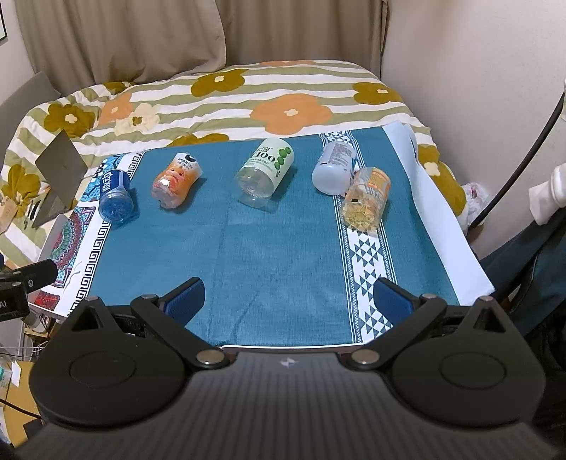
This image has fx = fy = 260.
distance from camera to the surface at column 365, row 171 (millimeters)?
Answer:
382 millimeters or so.
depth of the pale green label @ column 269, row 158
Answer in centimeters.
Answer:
Estimated at 40.1 centimeters.
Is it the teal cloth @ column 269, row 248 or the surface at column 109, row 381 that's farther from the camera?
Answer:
The more distant is the teal cloth @ column 269, row 248.
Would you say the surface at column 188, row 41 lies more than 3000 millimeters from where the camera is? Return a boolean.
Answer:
false
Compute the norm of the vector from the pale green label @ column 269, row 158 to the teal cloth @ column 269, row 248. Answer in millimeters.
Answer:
I'd say 137 millimeters.
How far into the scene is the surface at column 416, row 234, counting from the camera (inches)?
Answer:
Estimated at 14.5 inches.
